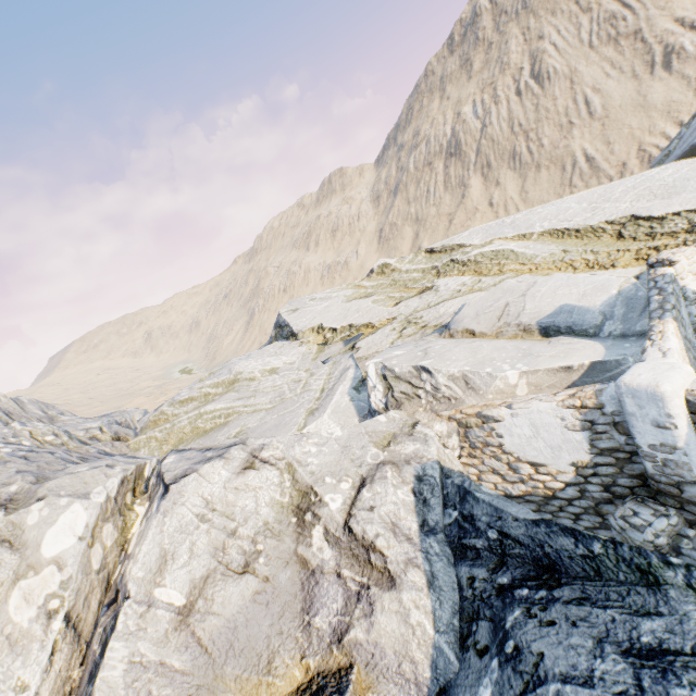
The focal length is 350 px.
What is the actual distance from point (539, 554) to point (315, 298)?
47.2ft

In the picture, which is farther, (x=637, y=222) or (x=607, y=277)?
(x=637, y=222)

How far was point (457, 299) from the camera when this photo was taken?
12922 mm

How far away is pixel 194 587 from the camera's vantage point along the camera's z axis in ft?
16.9

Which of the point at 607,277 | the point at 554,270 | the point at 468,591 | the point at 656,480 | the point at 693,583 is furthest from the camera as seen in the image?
the point at 554,270

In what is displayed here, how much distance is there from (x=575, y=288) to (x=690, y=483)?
17.9 feet

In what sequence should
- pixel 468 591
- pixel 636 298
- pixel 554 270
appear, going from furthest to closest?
1. pixel 554 270
2. pixel 636 298
3. pixel 468 591

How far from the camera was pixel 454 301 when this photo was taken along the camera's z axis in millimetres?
12891

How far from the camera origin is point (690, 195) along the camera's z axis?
12633 mm

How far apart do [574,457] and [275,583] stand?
5.36m

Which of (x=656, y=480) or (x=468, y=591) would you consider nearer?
(x=468, y=591)

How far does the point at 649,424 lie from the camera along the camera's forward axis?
16.1 ft

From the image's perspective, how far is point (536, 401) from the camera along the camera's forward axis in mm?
6066

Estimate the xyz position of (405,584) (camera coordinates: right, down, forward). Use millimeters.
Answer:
(784, 3250, 4781)

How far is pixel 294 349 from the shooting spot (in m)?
14.9

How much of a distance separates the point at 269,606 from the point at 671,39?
58.7m

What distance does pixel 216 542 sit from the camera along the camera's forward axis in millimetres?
5562

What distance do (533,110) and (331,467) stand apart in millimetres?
58071

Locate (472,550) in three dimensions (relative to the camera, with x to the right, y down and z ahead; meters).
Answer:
(1.82, 2.97, 5.09)

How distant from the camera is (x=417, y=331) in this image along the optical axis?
12.3 meters

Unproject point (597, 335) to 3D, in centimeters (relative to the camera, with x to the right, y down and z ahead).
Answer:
(578, -29, 806)

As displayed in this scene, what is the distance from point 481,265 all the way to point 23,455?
15.8 m

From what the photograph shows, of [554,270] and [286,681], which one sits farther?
[554,270]
